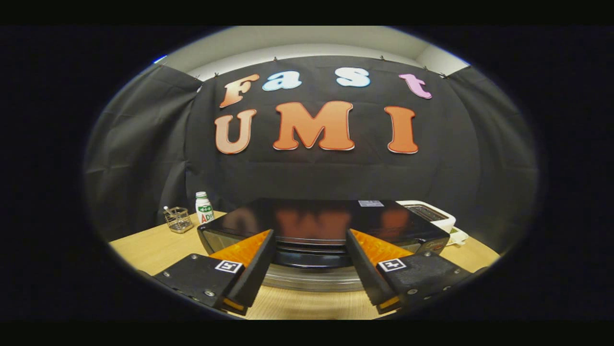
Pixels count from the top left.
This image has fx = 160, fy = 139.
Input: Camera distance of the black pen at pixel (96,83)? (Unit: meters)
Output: I can't find the black pen in this picture.
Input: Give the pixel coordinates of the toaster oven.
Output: (321,223)
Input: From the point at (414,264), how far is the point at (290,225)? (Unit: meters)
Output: Best guess: 0.164 m.
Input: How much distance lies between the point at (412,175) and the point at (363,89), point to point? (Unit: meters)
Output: It's about 0.542 m.
